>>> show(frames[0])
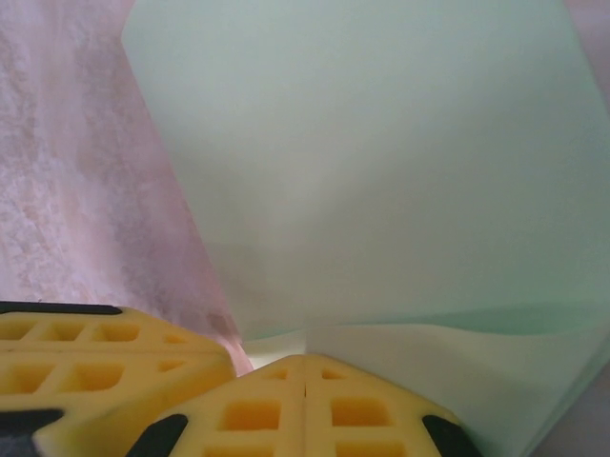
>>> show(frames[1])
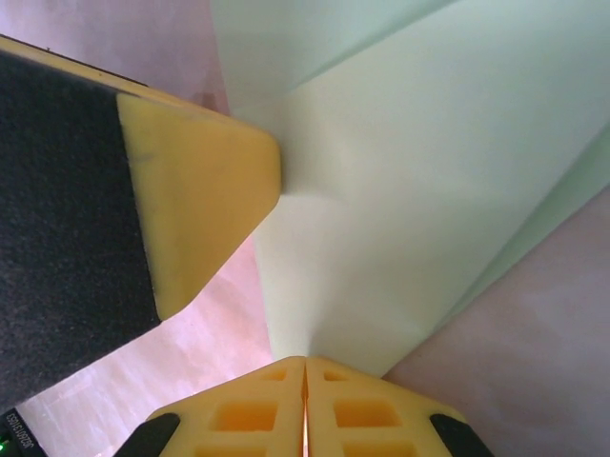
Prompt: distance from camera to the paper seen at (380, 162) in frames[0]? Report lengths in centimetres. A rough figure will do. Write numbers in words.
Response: seven centimetres

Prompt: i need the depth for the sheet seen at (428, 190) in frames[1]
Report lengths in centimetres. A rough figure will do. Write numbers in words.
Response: seven centimetres

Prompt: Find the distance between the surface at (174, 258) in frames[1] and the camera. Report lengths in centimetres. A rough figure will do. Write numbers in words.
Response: six centimetres

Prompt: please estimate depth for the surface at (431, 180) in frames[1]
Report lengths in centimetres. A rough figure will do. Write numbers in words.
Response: seven centimetres

